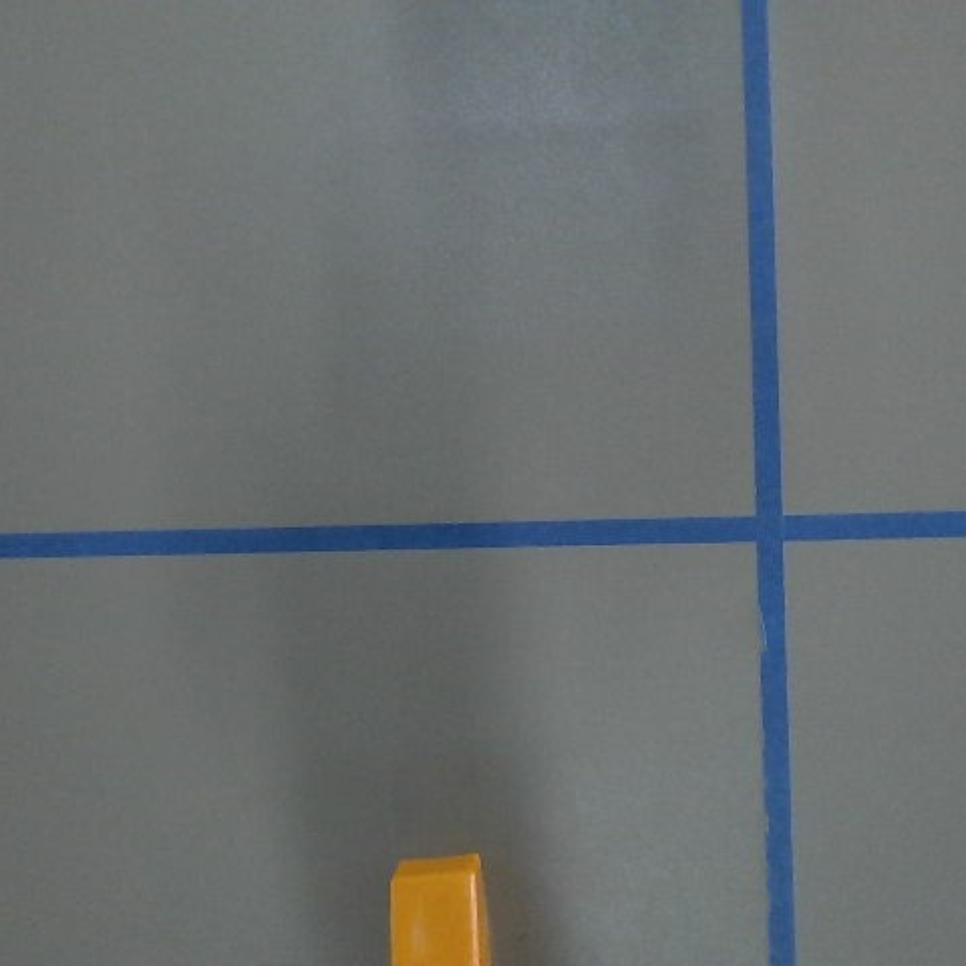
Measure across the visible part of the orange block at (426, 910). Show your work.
Actual span ~ 3.4 cm
Opposite edges: (391, 910), (486, 910)
Apparent span = 486 - 391 = 95 px
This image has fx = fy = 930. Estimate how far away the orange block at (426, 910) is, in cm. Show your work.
Distance = focal length * actual span / apparent span = 930 * 3.4 / 95 = 33.3 cm
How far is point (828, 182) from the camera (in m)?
0.358
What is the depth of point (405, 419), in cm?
36.3
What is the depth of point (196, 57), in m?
0.370
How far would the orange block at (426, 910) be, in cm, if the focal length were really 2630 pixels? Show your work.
Distance = focal length * actual span / apparent span = 2630 * 3.4 / 95 = 94.1 cm
